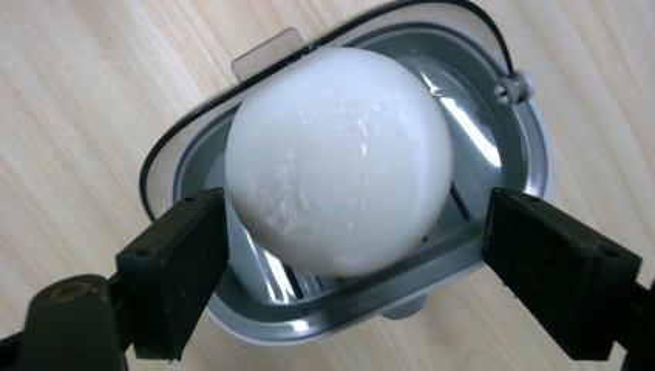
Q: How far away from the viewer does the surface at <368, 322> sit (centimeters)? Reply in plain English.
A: The surface at <368, 322> lies at roughly 17.3 cm from the camera.
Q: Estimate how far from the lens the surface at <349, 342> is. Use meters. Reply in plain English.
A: The surface at <349, 342> has a depth from the camera of 0.175 m.
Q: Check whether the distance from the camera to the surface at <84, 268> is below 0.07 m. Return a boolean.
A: False
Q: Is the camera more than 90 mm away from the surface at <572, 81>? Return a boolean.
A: True
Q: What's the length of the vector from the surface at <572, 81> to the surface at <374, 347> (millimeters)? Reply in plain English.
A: A straight line from the surface at <572, 81> to the surface at <374, 347> would be 157 mm long.
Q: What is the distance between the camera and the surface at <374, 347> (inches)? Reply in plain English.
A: Looking through the camera, the surface at <374, 347> is about 6.9 in away.
